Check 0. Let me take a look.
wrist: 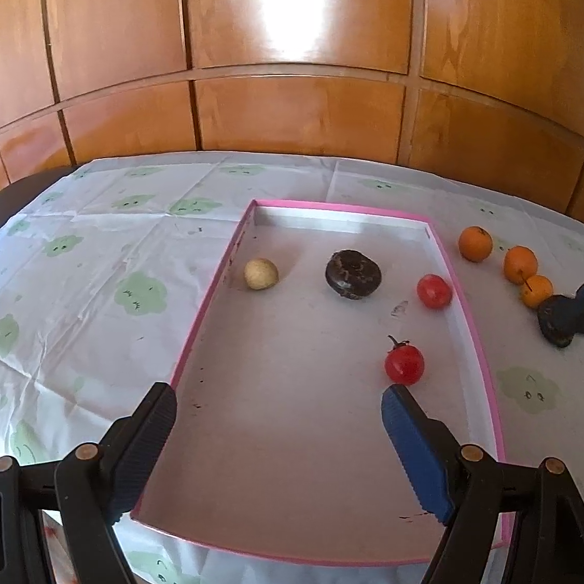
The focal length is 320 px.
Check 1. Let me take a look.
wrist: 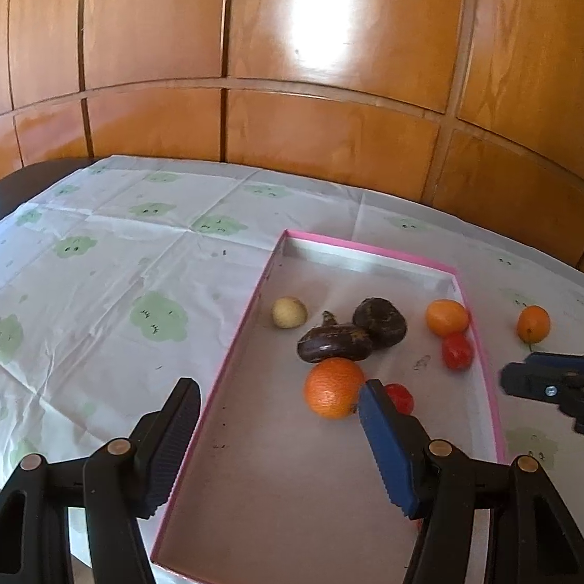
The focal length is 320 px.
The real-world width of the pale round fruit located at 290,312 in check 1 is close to 2.8 cm.
